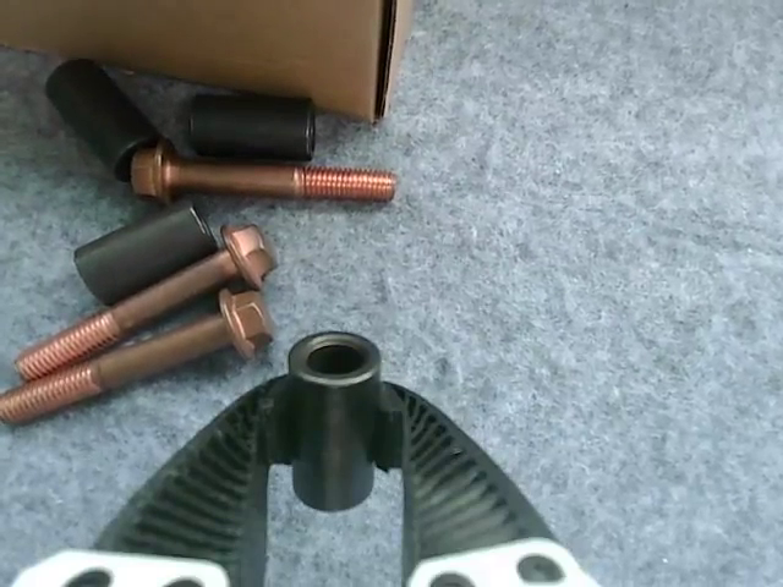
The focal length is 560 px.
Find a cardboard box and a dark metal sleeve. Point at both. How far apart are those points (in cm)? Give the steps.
Cardboard box: at (333, 51), depth ≈ 14.2 cm
Dark metal sleeve: at (93, 107), depth ≈ 15.7 cm
Gap across the image ≈ 6.9 cm
Depth gap = 15.7 - 14.2 = 1.5 cm
Total distance = √(gap across the image² + depth gap²) = √(6.9² + 1.5²) = 7.1 cm
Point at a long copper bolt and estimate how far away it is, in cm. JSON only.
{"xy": [246, 257], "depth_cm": 14.9}
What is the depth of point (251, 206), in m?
0.167
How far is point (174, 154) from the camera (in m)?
0.160
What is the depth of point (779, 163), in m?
0.178
